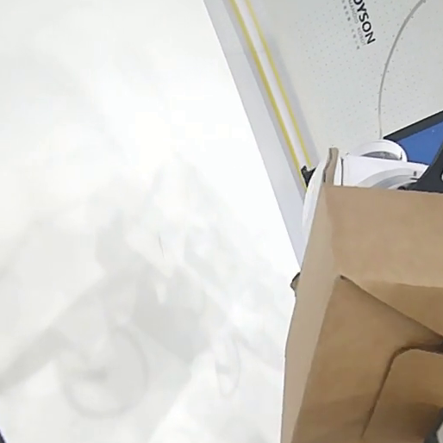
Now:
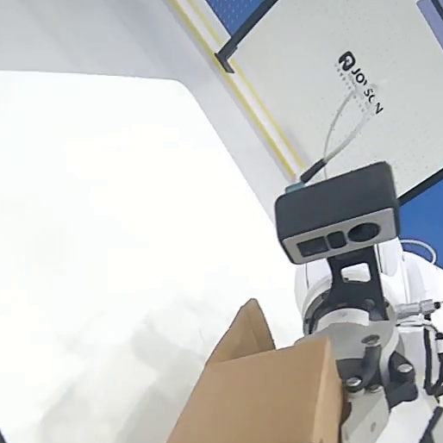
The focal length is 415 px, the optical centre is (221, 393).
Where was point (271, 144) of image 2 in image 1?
[251, 50]
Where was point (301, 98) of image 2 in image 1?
[291, 6]
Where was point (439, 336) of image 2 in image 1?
hidden
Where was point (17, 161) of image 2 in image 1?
out of view
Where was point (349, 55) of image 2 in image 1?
out of view
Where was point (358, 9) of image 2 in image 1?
out of view
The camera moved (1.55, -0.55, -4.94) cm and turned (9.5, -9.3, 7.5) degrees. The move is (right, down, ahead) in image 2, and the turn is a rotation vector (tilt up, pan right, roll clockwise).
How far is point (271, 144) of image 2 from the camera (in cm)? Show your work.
Same point in image 1: (251, 50)
Lens distortion: too large to triangulate
Depth by eye ~ 275.4 cm
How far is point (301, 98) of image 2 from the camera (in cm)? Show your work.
Same point in image 1: (291, 6)
Lens distortion: too large to triangulate
Depth by eye ~ 261.7 cm
